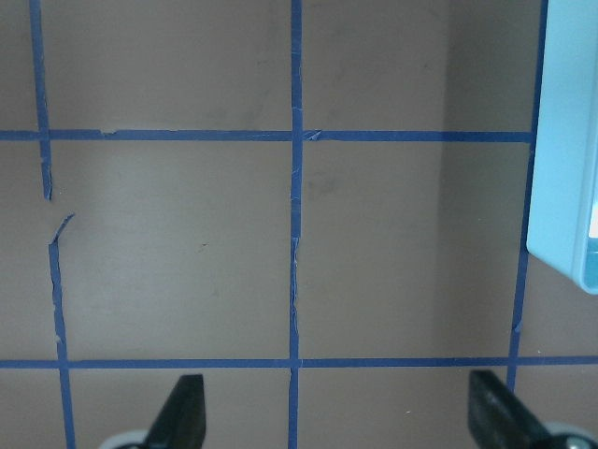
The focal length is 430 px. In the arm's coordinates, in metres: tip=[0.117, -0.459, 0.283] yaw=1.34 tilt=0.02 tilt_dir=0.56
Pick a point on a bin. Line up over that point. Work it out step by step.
Bin: pixel (568, 140)
Going straight down, the gripper lands at: (309, 250)
Error right in the picture ≈ 0.226 m
Error up in the picture ≈ 0.102 m
Picture right, in the arm's axes = (cos(yaw), sin(yaw)) = (cos(1.34), sin(1.34)) = (0.229, 0.973)
Picture up, in the arm's axes = (-sin(yaw), cos(yaw)) = (-0.973, 0.229)
Move = error right * picture right + error up * picture up = 0.226 * (0.229, 0.973) + 0.102 * (-0.973, 0.229) = (-0.047, 0.243) m
Target = tip + move = (0.117, -0.459) + (-0.047, 0.243) = (0.070, -0.216) m
Length of the move = sqrt((-0.047)^2 + 0.243^2) = 0.248 m
Lined up before moving (within 0.02 m)? 0.248 >= 0.02, so no
